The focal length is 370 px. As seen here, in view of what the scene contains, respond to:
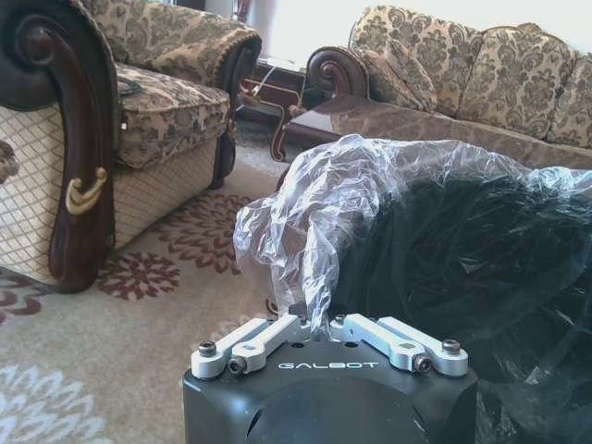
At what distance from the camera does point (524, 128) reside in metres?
2.154

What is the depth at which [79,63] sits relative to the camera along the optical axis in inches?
26.39

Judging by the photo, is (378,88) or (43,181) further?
(378,88)

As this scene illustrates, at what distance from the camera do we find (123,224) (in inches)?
38.97

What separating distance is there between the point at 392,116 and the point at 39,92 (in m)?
0.930

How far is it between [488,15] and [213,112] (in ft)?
6.848

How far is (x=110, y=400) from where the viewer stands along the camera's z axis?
67.3 cm

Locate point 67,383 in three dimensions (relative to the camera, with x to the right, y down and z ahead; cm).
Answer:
(-43.6, 29.6, 68.6)

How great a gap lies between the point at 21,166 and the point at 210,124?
56.1 centimetres

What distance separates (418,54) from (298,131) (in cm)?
181.0

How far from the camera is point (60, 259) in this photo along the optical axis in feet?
2.600

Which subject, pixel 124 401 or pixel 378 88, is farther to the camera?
pixel 378 88

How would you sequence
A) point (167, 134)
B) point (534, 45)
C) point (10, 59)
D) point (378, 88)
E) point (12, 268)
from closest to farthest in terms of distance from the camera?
point (10, 59) < point (12, 268) < point (167, 134) < point (378, 88) < point (534, 45)

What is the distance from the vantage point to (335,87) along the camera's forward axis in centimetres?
179.5

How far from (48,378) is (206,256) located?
53.4cm

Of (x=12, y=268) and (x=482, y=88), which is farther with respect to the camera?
(x=482, y=88)

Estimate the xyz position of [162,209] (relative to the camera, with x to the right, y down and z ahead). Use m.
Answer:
(-0.440, -0.059, 1.182)

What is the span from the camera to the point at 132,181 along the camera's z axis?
97.1 centimetres

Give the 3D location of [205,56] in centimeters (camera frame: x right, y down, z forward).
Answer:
(-31.7, -59.1, 125.1)

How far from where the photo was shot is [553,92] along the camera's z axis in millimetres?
2097

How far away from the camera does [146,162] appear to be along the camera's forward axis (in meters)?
0.935

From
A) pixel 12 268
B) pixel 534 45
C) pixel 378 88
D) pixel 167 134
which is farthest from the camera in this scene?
pixel 534 45

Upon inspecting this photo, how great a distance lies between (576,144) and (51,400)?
2.657 metres
